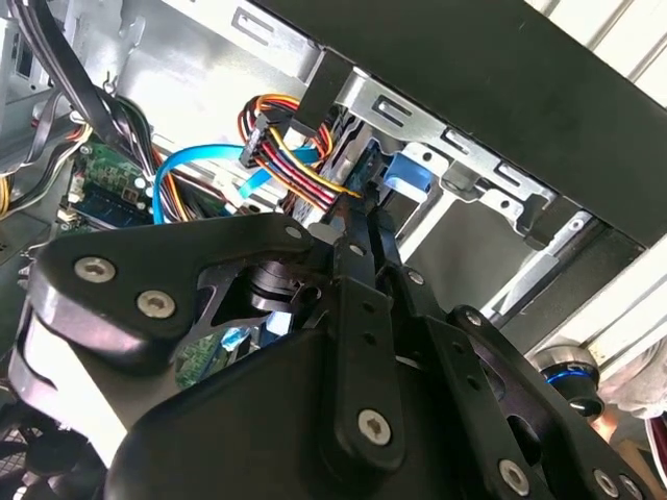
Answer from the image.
**Question:** Is the point at (438, 107) at a shallower depth than the point at (642, 439)?
**Answer:** yes

**Question:** I'd like the distance from the camera to the point at (24, 106). (in cm) Number only.
**Answer:** 21.2

**Question:** I want the depth gap: how far behind the point at (100, 75) is the point at (645, 415), in cm? Number only.
**Answer:** 48.8

**Question:** Judging from the image, how far is the point at (645, 415) from the point at (438, 107), in cm? Number only.
**Answer:** 85.1

**Question:** What's the camera depth reading for the point at (276, 400), in cm? Number only.
**Answer:** 6.7

**Question:** need distance the point at (461, 182) to the point at (642, 439)
(in cm) Number only.
**Answer:** 224.2

